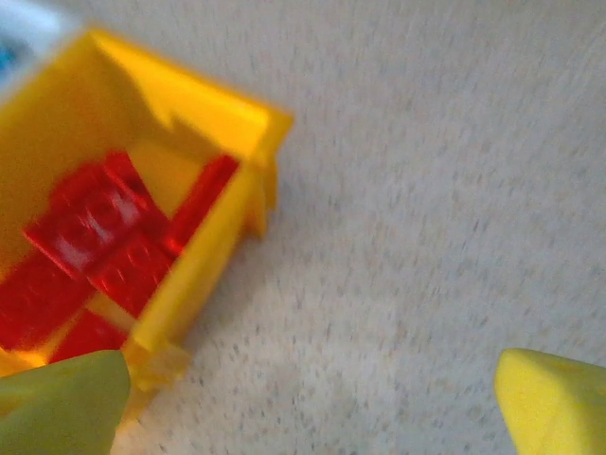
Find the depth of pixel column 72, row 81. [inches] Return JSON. {"value_in": 7.3}
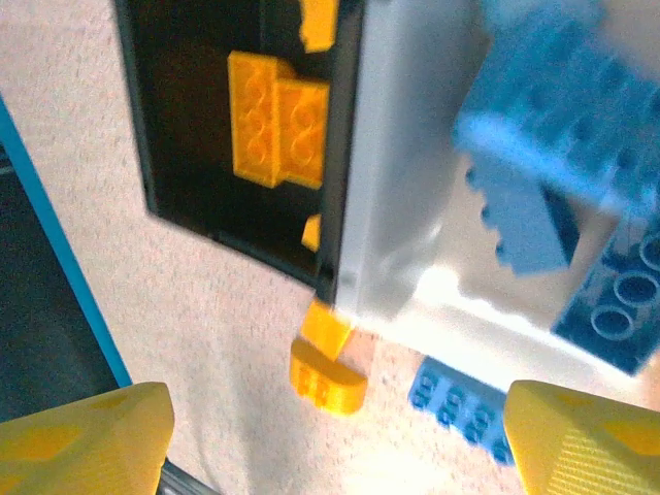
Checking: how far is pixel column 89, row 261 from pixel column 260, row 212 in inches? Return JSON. {"value_in": 14.3}
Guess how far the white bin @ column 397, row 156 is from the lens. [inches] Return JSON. {"value_in": 5.0}
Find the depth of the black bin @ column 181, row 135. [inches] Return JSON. {"value_in": 8.0}
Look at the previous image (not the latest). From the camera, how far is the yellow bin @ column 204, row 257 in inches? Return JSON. {"value_in": 5.8}
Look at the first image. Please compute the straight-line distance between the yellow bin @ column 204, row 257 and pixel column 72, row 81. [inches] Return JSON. {"value_in": 4.8}
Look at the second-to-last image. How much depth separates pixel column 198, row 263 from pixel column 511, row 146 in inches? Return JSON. {"value_in": 5.2}
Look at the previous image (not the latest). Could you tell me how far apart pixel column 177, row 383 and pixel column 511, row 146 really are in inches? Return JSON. {"value_in": 11.0}
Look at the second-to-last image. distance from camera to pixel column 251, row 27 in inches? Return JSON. {"value_in": 12.0}
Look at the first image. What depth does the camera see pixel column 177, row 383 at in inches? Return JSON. {"value_in": 7.7}
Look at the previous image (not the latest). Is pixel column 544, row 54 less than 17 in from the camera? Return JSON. {"value": true}
